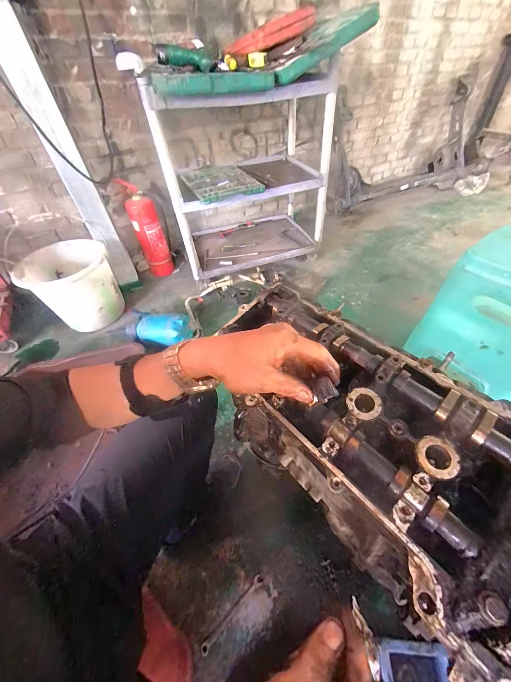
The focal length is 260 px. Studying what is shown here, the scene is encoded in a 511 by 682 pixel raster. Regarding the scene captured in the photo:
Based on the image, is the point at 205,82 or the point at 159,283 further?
the point at 159,283

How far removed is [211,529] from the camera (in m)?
0.732

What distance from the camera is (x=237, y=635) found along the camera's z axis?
0.611m

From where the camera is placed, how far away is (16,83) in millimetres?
828

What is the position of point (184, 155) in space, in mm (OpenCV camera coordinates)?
(-371, -984, 1329)

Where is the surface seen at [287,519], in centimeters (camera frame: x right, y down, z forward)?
(8.6, 44.8, 72.1)

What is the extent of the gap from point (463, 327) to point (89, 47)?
155.9 centimetres

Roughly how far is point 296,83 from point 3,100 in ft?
3.210

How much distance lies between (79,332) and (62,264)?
1.016 feet

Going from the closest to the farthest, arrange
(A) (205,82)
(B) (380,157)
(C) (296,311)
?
(C) (296,311)
(A) (205,82)
(B) (380,157)

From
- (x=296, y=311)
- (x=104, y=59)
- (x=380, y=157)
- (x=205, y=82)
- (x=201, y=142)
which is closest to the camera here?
(x=296, y=311)

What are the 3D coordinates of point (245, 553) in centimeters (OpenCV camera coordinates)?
(-2.0, 50.5, 69.9)

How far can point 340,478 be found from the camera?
0.300 metres

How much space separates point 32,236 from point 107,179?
39.5cm

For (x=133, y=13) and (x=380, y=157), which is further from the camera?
(x=380, y=157)

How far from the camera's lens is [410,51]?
139.4cm

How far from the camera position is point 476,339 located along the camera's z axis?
714 millimetres

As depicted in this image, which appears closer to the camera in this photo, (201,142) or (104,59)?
(104,59)

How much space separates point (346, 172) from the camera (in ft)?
4.827

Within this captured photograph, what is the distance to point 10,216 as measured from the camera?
1.030 meters

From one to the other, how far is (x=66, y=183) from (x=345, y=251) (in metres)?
1.287

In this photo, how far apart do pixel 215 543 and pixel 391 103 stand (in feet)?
7.837

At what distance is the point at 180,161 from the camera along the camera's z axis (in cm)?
132.5
